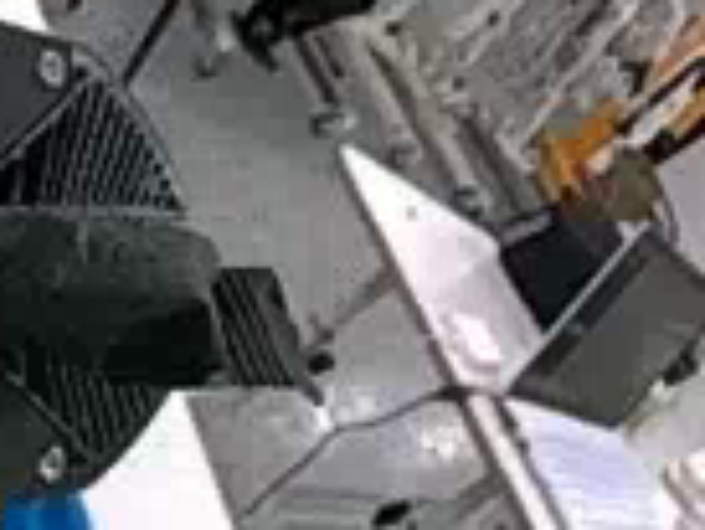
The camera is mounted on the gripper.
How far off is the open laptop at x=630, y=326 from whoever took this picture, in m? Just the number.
1.20
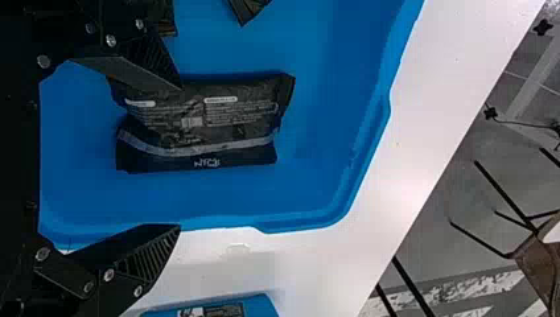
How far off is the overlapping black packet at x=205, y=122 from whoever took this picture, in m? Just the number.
0.21
